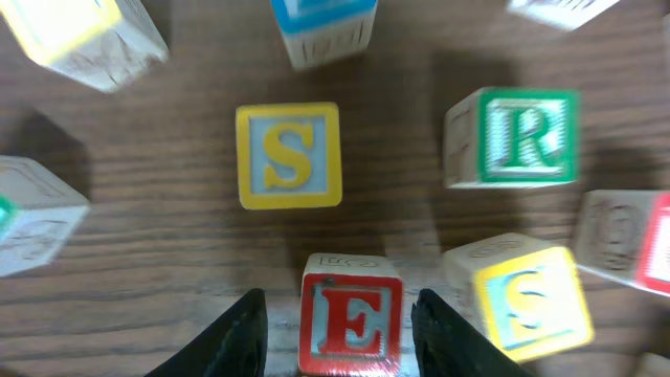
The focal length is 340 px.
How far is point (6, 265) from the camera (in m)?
0.110
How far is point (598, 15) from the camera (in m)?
0.131
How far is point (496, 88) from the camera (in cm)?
13.0
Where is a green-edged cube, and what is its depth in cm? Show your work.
Position in the image: (510, 126)
Edge pixels: (511, 88), (511, 186)
Span in pixels = 186 − 88 = 98 px
Actual span ≈ 2.9 cm
Depth = focal length × actual span ÷ span in pixels = 340 × 2.9 ÷ 98 = 10.1 cm
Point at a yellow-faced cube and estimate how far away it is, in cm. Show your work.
Position in the image: (289, 160)
Edge pixels: (287, 105), (291, 207)
Span in pixels = √((291 − 287)² + (207 − 105)²) = 102 px
Actual span ≈ 3.0 cm
Depth = focal length × actual span ÷ span in pixels = 340 × 3.0 ÷ 102 = 10.0 cm
